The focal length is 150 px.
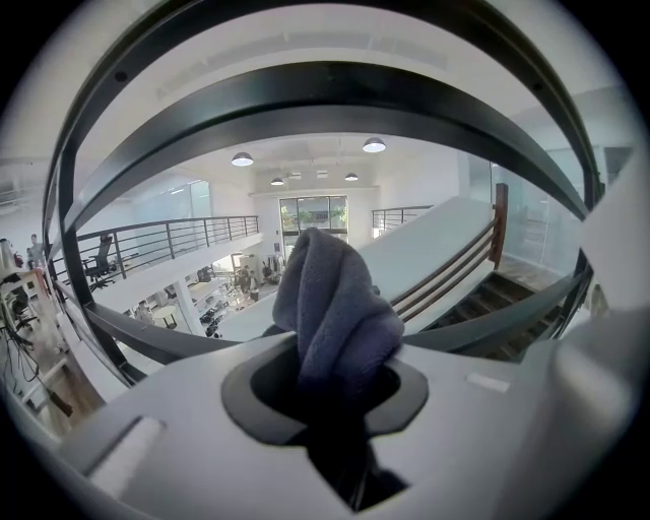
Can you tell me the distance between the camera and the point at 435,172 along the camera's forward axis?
8.428 feet

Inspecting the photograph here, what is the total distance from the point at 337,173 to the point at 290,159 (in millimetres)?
1993

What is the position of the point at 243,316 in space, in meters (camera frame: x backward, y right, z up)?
(-1.724, -0.981, -0.703)

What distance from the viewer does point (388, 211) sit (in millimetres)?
5259

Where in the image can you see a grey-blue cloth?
[335, 309]

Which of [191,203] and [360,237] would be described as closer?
[191,203]

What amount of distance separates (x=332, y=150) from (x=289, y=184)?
7.446 feet

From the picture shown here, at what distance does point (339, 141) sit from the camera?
4204 mm

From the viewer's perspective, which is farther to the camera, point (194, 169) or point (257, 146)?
point (257, 146)

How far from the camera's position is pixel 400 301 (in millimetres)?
1607

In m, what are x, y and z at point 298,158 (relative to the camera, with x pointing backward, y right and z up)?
(-5.220, -0.931, 3.838)

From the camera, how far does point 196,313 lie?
2868mm

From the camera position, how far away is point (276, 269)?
7273 millimetres

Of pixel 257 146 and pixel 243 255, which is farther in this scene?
pixel 243 255

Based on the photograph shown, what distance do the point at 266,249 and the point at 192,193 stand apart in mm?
3912

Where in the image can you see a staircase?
(477, 295)

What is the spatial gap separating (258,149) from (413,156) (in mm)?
4684

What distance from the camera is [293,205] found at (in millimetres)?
6750

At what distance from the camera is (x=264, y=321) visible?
1.729 m
